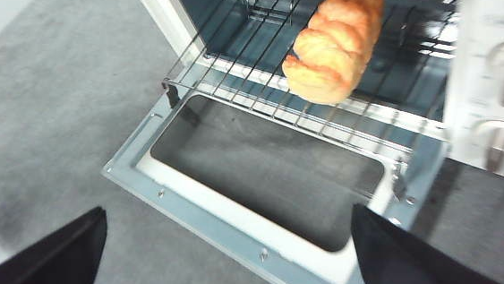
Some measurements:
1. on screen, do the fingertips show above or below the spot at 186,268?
above
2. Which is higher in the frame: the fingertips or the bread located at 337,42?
the bread located at 337,42
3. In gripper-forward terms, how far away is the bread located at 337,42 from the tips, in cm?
20.3
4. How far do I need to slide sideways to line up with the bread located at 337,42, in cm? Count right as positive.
8.2
